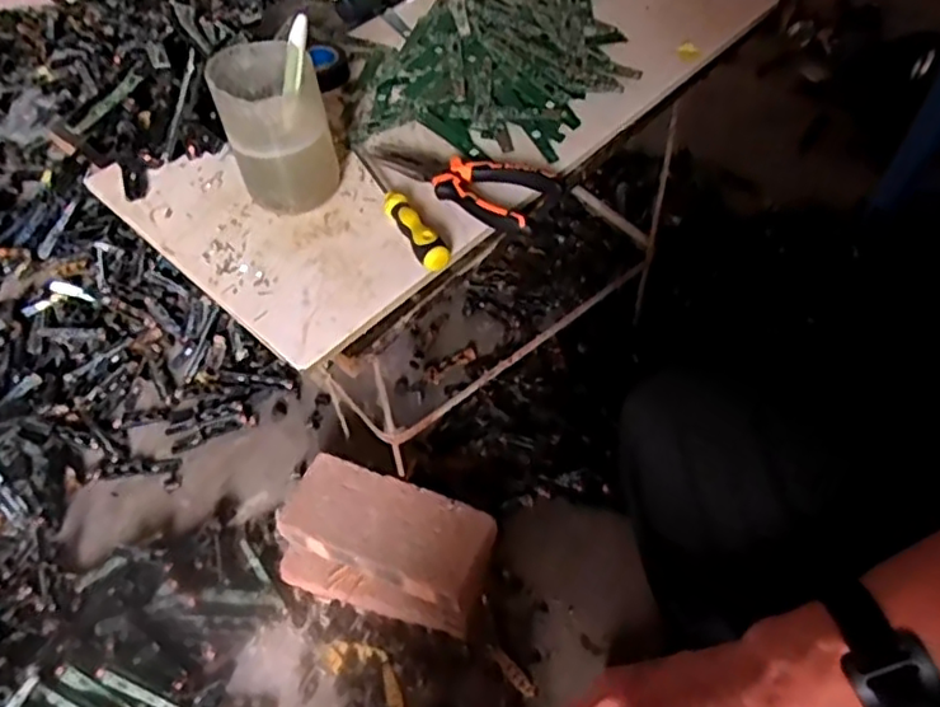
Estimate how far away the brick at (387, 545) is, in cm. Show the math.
Edges: (279, 509), (483, 582)
Actual size parallel to the image plane ≈ 24.0 cm
Size in the image = √((483 − 279)² + (582 − 509)²) = 217 px
Focal length ≈ 740 px
Distance from the camera = focal length × actual size ÷ size in the image = 740 × 24.0 ÷ 217 = 81.8 cm
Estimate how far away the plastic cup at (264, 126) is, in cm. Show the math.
Edges: (249, 43), (306, 212)
Actual size parallel to the image plane ≈ 13.3 cm
Size in the image = √((306 − 249)² + (212 − 43)²) = 178 px
Distance from the camera = focal length × actual size ÷ size in the image = 740 × 13.3 ÷ 178 = 55.3 cm
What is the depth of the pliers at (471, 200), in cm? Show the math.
Edges: (369, 155), (546, 195)
Actual size parallel to the image plane ≈ 14.0 cm
Size in the image = √((546 − 369)² + (195 − 155)²) = 181 px
Distance from the camera = focal length × actual size ÷ size in the image = 740 × 14.0 ÷ 181 = 57.2 cm
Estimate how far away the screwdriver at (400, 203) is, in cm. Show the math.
Edges: (353, 151), (446, 268)
Actual size parallel to the image plane ≈ 11.4 cm
Size in the image = √((446 − 353)² + (268 − 151)²) = 149 px
Distance from the camera = focal length × actual size ÷ size in the image = 740 × 11.4 ÷ 149 = 56.6 cm
